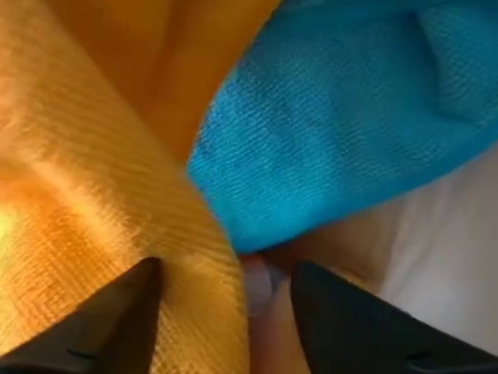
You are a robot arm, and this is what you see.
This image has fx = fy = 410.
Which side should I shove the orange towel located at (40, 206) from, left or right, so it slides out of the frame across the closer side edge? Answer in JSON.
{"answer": "right"}
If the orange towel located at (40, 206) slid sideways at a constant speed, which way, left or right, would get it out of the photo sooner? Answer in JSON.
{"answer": "left"}
